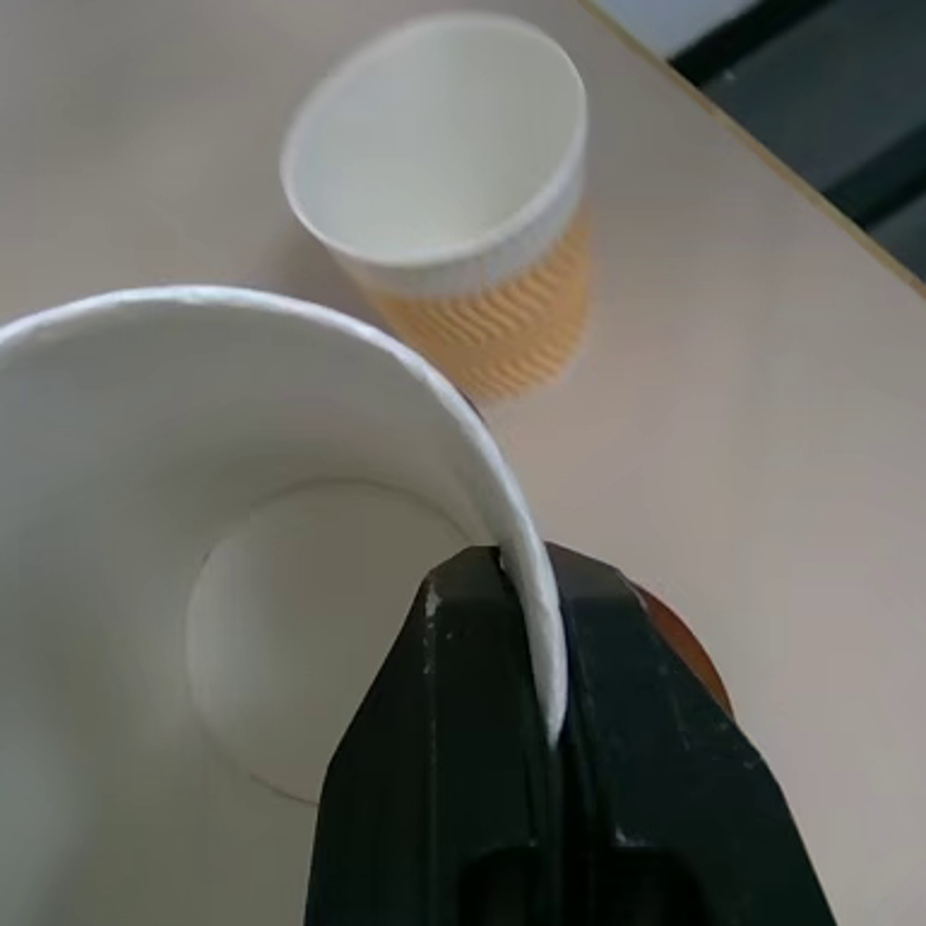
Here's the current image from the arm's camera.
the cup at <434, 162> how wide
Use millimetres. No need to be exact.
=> Approximately 91 millimeters.
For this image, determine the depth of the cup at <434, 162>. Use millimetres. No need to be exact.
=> Approximately 247 millimeters.
